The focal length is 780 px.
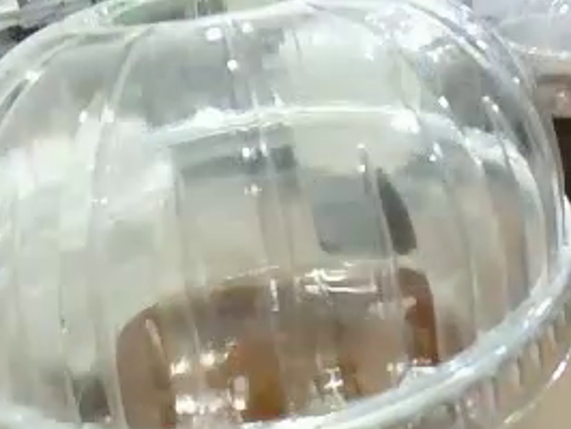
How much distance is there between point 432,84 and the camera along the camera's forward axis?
3.40 inches

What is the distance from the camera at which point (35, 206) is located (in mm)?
81

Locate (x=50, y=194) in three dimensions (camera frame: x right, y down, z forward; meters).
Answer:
(-0.025, -0.003, 0.081)

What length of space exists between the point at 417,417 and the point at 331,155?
0.092ft

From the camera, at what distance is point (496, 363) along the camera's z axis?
0.260 feet

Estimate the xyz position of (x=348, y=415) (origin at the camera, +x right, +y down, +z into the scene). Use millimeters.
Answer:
(6, 20, 74)

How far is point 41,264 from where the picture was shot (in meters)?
0.079

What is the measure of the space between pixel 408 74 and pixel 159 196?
31mm

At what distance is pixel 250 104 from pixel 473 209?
2.6 centimetres

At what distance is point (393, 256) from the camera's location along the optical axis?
79 mm

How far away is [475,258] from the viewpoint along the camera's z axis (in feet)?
0.267

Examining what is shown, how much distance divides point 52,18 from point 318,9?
239.7cm

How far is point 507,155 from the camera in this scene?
86 millimetres

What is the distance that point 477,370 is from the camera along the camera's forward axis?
78 millimetres

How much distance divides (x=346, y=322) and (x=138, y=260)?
2.2 centimetres

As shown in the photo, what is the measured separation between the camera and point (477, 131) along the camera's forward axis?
0.086 meters

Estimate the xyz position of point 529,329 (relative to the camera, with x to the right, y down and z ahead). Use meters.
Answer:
(0.027, 0.012, 0.082)
